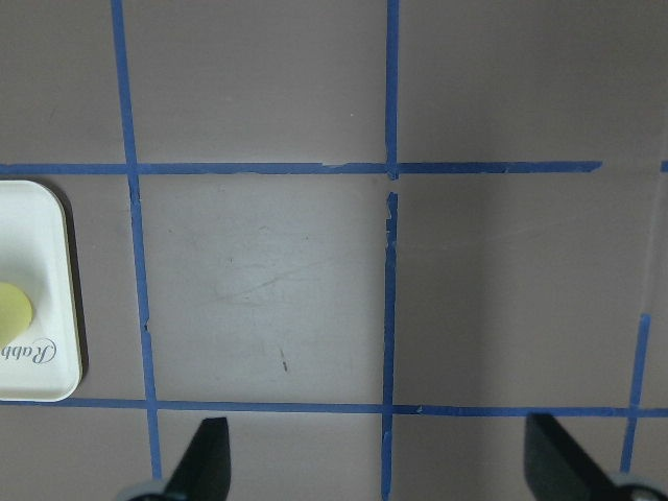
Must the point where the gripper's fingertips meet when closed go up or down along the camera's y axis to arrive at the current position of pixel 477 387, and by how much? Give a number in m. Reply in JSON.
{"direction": "down", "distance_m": 0.077}

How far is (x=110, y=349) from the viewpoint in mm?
490

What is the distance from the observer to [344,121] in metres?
0.43

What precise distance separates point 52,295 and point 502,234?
44.0 centimetres

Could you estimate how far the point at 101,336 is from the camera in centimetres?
48.8

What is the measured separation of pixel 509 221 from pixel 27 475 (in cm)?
57.4

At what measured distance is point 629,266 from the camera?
0.45 m

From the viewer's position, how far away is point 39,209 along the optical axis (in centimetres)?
46.0

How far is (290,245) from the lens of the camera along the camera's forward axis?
18.07 inches

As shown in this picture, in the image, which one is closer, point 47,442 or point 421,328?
point 421,328

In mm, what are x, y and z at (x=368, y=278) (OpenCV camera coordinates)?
(30, 25, 462)

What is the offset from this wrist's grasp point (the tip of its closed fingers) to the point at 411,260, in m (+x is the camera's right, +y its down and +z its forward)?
(0.058, -0.050, 0.296)

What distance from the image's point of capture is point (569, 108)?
0.42 metres

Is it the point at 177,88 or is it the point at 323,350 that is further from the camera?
the point at 323,350

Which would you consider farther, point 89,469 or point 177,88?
point 89,469

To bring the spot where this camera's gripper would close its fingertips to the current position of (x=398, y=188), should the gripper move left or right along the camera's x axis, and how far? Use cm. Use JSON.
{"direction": "right", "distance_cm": 4.3}

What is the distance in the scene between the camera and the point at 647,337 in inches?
18.14

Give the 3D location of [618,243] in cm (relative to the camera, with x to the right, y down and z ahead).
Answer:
(25.8, -0.8, 44.4)

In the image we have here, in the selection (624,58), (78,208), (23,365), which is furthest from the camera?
(23,365)

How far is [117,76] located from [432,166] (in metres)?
0.29

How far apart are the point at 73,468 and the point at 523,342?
1.611ft

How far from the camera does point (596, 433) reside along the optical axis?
484mm

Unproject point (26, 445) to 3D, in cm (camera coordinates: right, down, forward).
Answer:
(-33.5, 20.8, 51.9)

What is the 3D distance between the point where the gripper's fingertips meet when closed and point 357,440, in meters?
0.36

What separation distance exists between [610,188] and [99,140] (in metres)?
0.47

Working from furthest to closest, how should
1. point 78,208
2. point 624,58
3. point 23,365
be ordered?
1. point 23,365
2. point 78,208
3. point 624,58

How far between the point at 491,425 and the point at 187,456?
43.2 centimetres
